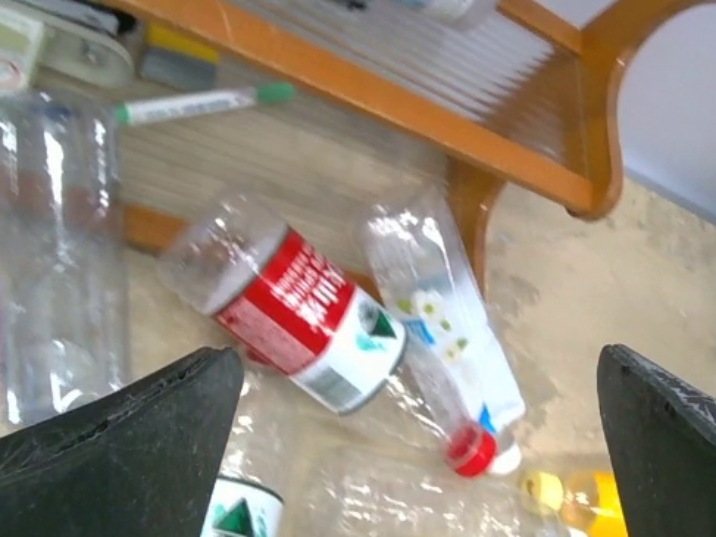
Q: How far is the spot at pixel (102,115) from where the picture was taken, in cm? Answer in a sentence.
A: The spot at pixel (102,115) has a depth from the camera of 33.1 centimetres.
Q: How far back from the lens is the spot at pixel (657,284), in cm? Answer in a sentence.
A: The spot at pixel (657,284) appears at a camera distance of 64.1 centimetres.
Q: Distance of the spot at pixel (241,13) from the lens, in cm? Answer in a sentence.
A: The spot at pixel (241,13) has a depth from the camera of 28.5 centimetres.
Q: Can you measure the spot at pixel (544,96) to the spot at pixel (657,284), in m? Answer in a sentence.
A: A string stretched from the spot at pixel (544,96) to the spot at pixel (657,284) would measure 0.348 metres.
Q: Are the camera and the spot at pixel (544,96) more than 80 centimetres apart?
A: no
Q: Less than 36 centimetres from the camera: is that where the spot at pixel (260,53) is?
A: yes
